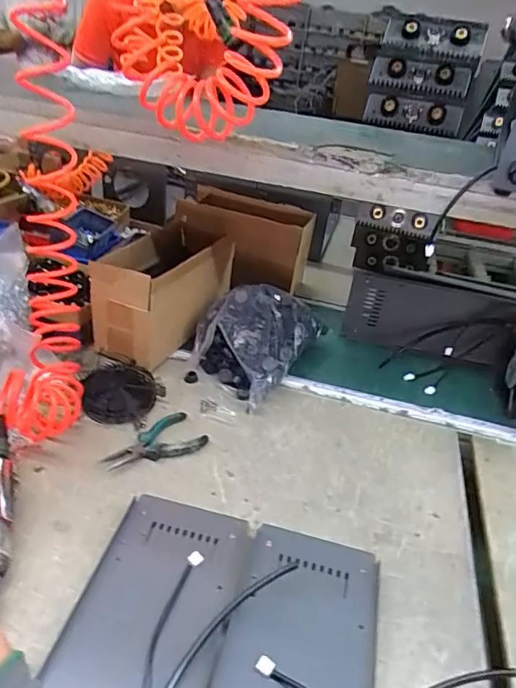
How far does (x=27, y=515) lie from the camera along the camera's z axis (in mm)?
648

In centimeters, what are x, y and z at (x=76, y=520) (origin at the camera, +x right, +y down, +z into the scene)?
(-23.5, 22.8, 64.9)

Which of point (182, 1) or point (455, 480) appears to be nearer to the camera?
point (455, 480)

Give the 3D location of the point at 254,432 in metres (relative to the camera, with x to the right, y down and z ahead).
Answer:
(-0.005, 0.145, 0.822)

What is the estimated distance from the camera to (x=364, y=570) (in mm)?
612

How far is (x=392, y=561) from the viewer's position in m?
0.639

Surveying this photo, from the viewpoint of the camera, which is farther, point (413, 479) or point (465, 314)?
point (465, 314)

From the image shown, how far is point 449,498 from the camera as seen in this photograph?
731mm

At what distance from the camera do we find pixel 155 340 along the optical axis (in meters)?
0.892

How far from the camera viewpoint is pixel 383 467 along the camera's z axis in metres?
0.781

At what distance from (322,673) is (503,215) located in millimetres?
641

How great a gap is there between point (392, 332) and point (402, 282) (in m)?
0.120

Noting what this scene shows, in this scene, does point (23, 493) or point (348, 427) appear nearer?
point (23, 493)

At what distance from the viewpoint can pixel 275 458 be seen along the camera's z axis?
0.782m

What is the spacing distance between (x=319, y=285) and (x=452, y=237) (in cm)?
68.2

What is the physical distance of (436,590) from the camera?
61.1cm

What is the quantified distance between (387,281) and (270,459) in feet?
1.581

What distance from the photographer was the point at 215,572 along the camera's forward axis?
0.590 meters

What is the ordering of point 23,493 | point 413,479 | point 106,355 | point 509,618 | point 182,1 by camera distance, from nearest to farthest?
point 509,618, point 23,493, point 413,479, point 106,355, point 182,1

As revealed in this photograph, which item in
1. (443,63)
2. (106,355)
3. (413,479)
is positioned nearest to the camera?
(413,479)

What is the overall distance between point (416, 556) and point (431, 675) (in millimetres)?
143

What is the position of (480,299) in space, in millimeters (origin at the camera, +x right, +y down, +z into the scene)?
(448, -90, 1014)

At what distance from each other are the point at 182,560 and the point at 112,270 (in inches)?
19.68
